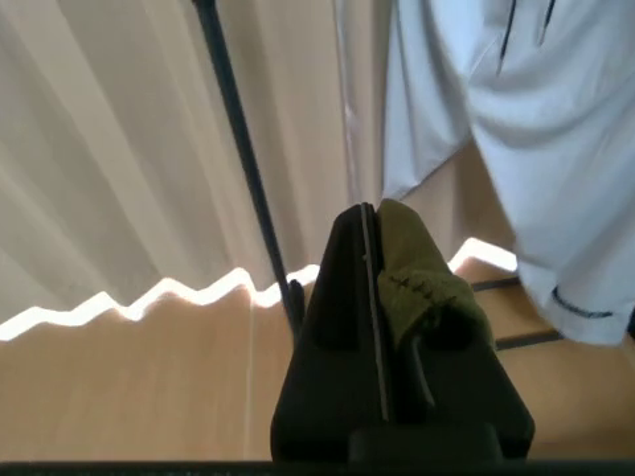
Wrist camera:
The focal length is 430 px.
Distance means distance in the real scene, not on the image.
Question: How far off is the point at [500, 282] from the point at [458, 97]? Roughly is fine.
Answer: roughly 55 centimetres

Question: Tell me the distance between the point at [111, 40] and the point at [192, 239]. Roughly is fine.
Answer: roughly 45 centimetres

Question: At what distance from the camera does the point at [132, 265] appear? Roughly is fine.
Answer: roughly 109 centimetres

